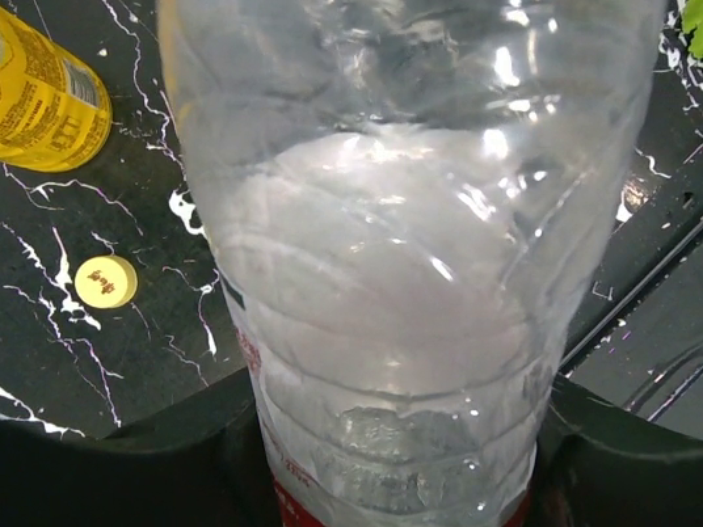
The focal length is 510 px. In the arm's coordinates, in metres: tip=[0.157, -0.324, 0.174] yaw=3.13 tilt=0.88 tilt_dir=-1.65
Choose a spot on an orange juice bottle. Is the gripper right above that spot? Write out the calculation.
Orange juice bottle: pixel (49, 108)
Spot straight below the gripper: (401, 335)
Error right in the image ≈ -0.162 m
Error up in the image ≈ 0.094 m
Image right, in the arm's axes = (cos(yaw), sin(yaw)) = (cos(3.13), sin(3.13)) = (-1.000, 0.012)
Image up, in the arm's axes = (-sin(yaw), cos(yaw)) = (-0.012, -1.000)
Move = error right × image right + error up × image up = -0.162 × (-1.000, 0.012) + 0.094 × (-0.012, -1.000) = (0.161, -0.096) m
Goal = tip + move = (0.157, -0.324) + (0.161, -0.096) = (0.318, -0.420) m
Length of the move = √(0.161² + (-0.096)²) = 0.187 m
Lined up (within 0.02 m)? 0.187 ≥ 0.02, so no
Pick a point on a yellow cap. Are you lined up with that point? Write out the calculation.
Yellow cap: pixel (105, 281)
Spot straight below the gripper: (401, 335)
Error right in the image ≈ -0.158 m
Error up in the image ≈ 0.011 m
Image right, in the arm's axes = (cos(yaw), sin(yaw)) = (cos(3.13), sin(3.13)) = (-1.000, 0.012)
Image up, in the arm's axes = (-sin(yaw), cos(yaw)) = (-0.012, -1.000)
Move = error right × image right + error up × image up = -0.158 × (-1.000, 0.012) + 0.011 × (-0.012, -1.000) = (0.158, -0.013) m
Goal = tip + move = (0.157, -0.324) + (0.158, -0.013) = (0.315, -0.337) m
Length of the move = √(0.158² + (-0.013)²) = 0.159 m
Lined up (within 0.02 m)? 0.159 ≥ 0.02, so no
